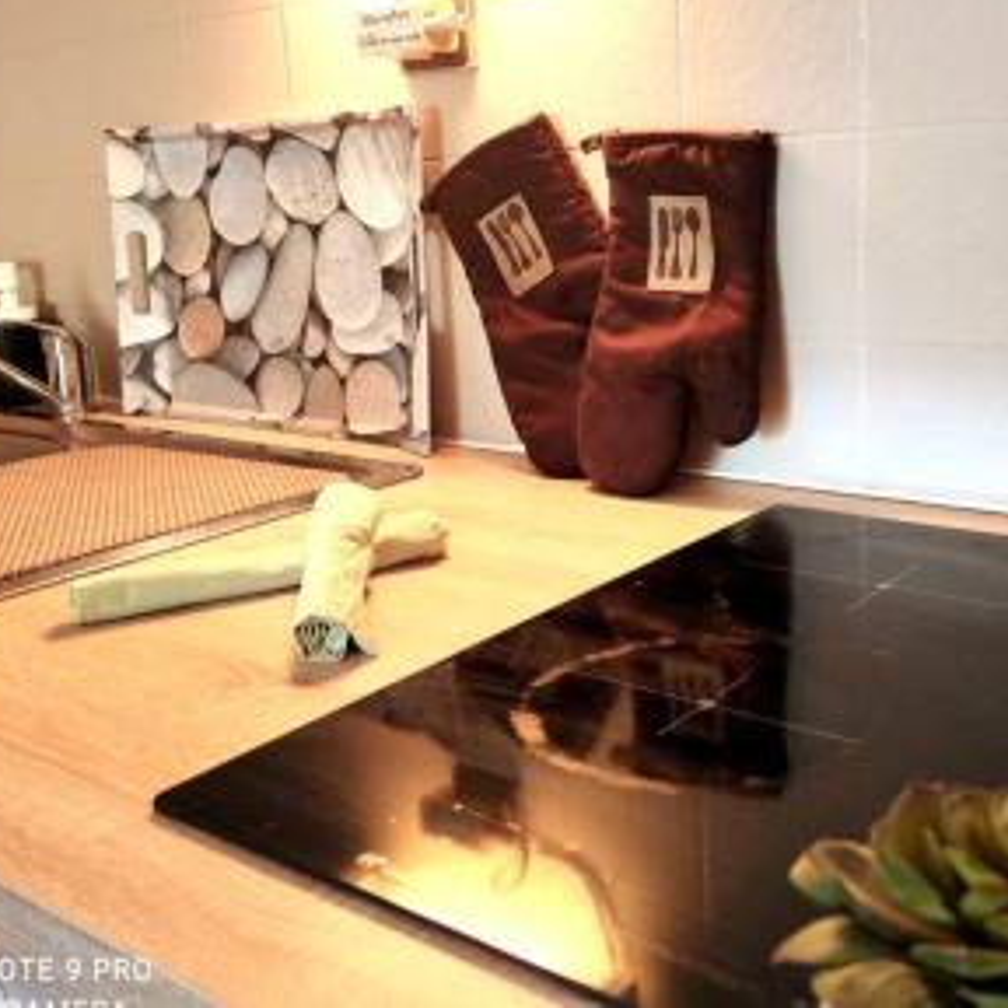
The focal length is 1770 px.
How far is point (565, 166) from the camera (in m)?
1.33
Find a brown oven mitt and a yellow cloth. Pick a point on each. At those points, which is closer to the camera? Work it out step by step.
Brown oven mitt: pixel (530, 274), depth ≈ 134.5 cm
Yellow cloth: pixel (239, 568), depth ≈ 108.6 cm
Comparison: 108.6 < 134.5
Closer: yellow cloth
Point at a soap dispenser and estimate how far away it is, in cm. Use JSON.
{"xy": [1, 341], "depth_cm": 173.0}
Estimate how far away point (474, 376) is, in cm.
147.0
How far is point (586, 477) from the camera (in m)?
1.35
